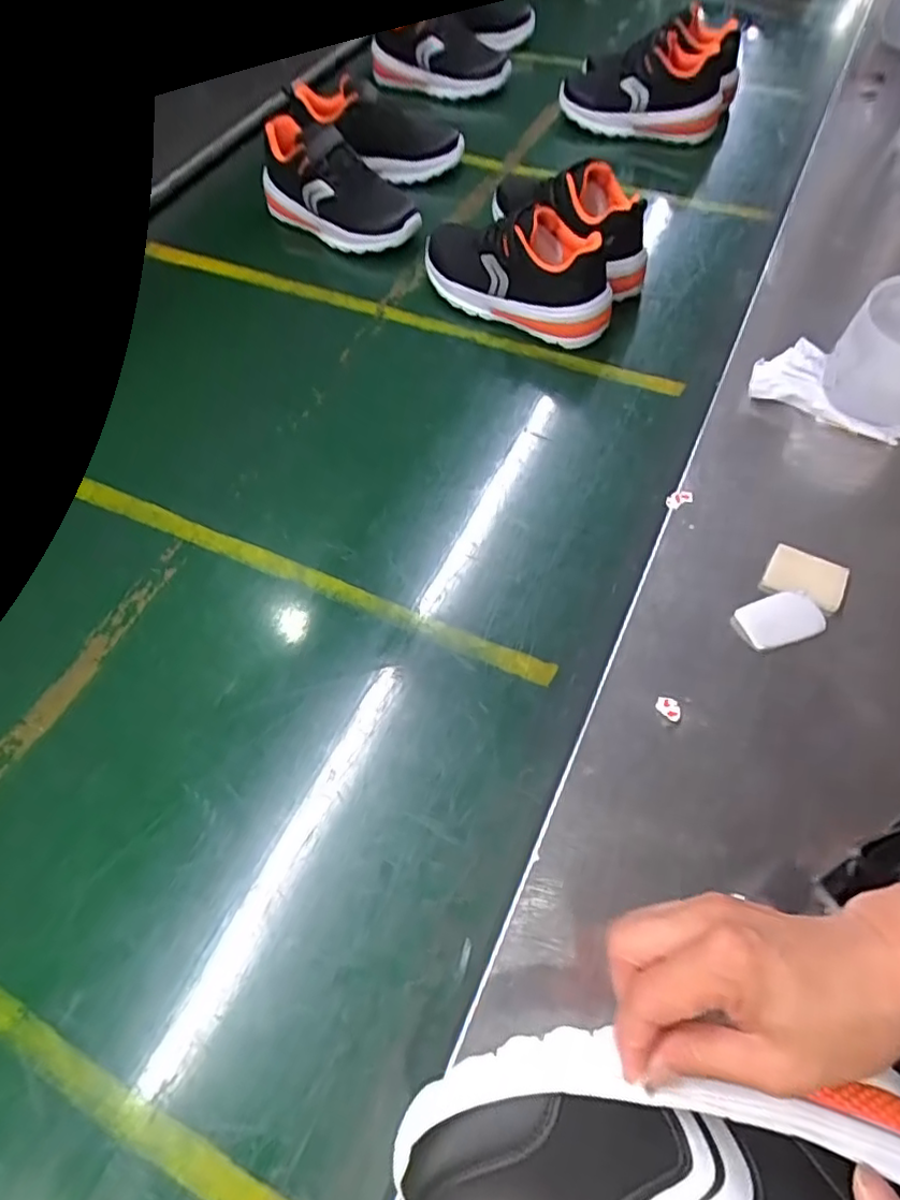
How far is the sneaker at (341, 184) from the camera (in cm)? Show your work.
Edge pixels: (265, 123), (402, 246)
Real size across the view ≈ 22.1 cm
Size in pixels = √((402 - 265)² + (246 - 123)²) = 184 px
Focal length ≈ 630 px
Distance = focal length · real size / size in pixels = 630 · 22.1 / 184 = 75.7 cm
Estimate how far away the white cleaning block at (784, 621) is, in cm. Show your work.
Edge pixels: (739, 635), (820, 608)
Real size across the view ≈ 6.3 cm
Size in pixels = √((820 - 739)² + (635 - 608)²) = 85 px
Distance = focal length · real size / size in pixels = 630 · 6.3 / 85 = 46.7 cm
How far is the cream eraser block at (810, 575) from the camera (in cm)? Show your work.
Edge pixels: (767, 564), (845, 593)
Real size across the view ≈ 6.4 cm
Size in pixels = √((845 - 767)² + (593 - 564)²) = 83 px
Distance = focal length · real size / size in pixels = 630 · 6.4 / 83 = 48.6 cm
